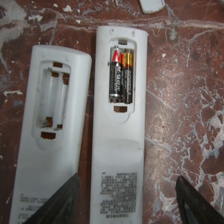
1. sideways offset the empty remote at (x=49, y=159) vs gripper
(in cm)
Left by 6.4 centimeters
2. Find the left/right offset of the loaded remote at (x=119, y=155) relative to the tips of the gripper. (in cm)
Left by 0.6 centimeters
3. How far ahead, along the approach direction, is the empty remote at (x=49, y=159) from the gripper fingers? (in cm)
1.7 centimeters
